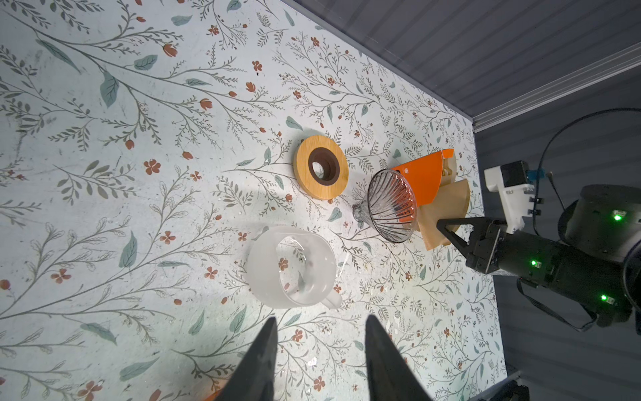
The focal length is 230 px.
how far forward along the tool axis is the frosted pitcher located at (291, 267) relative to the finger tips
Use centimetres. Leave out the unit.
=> 19.6
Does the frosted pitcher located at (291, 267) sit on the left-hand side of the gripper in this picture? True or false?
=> true
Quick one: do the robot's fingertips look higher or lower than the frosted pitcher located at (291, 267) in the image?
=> lower
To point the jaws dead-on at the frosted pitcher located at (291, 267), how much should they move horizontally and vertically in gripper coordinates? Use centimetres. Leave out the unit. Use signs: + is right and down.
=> (-4.0, 14.5)
